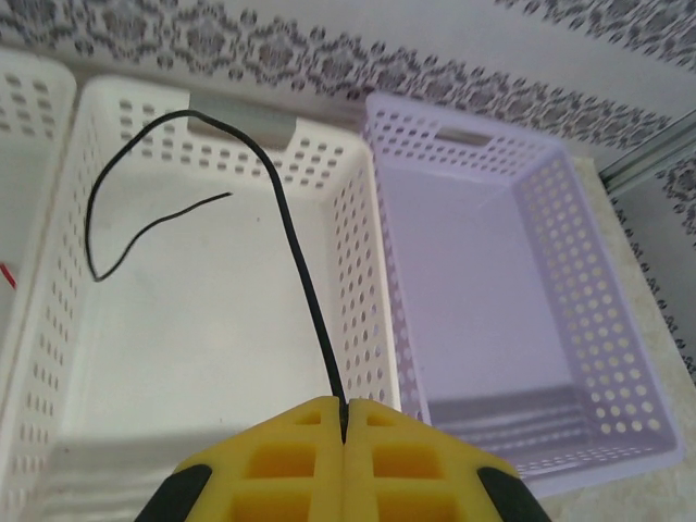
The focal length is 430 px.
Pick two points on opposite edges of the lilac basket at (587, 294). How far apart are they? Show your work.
True span ≈ 33.5 cm
Edge pixels: (458, 111), (560, 491)
Span in the image = √((560 - 458)² + (491 - 111)²) = 393 px
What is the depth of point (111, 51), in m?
0.343
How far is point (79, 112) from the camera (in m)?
0.277
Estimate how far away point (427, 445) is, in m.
0.072
